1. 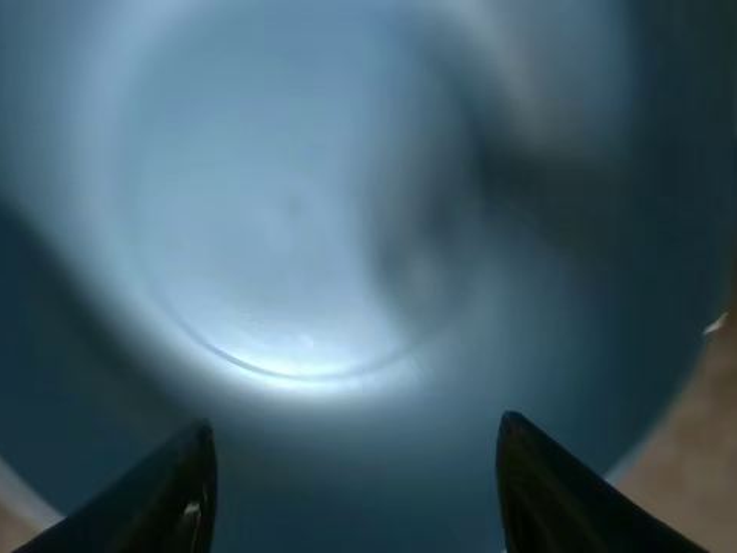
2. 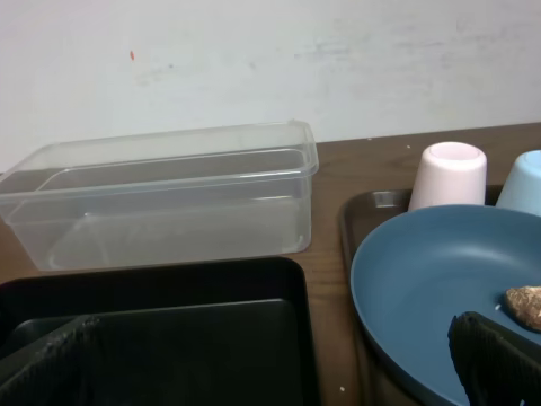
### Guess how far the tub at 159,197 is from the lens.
33.2 cm.

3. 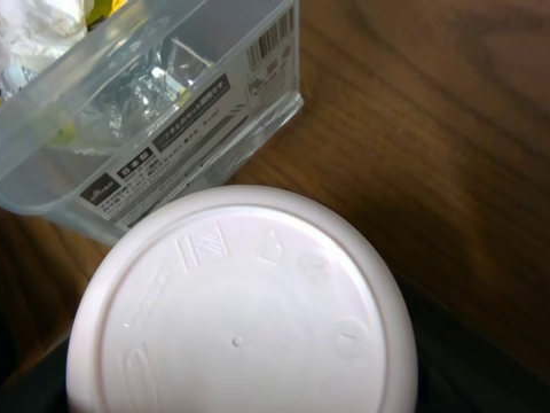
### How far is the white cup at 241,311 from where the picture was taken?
6.8 cm.

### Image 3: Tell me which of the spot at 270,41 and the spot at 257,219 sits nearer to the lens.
The spot at 257,219.

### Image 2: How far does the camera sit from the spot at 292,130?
41.0 cm.

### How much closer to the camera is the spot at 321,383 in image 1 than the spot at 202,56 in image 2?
38.1 cm.

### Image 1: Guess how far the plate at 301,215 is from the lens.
14.9 cm.

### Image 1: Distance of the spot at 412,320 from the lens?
15.1 cm.

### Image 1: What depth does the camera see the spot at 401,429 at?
15.4 cm.

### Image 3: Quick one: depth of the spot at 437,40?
18.5 cm.

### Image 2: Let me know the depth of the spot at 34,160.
44.1 cm.

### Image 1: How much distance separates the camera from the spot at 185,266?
15.4 cm.

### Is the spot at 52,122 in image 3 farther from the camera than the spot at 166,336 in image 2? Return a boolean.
False

